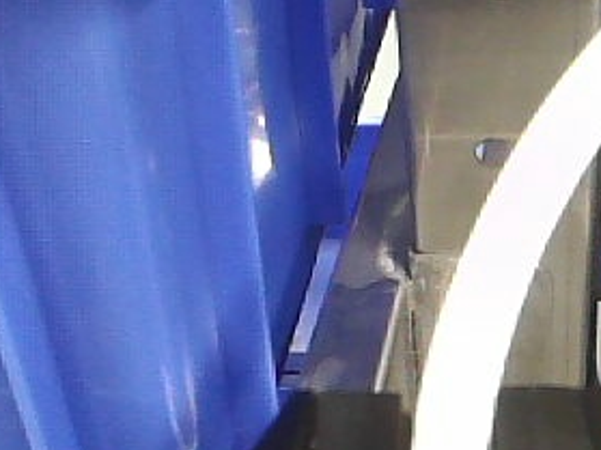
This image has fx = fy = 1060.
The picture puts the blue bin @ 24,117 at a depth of 7.9 inches.
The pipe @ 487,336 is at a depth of 4.1 inches.
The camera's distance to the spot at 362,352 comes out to 10.3 inches.
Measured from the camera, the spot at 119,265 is 8.6 inches away.
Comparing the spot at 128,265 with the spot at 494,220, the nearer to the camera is the spot at 494,220.
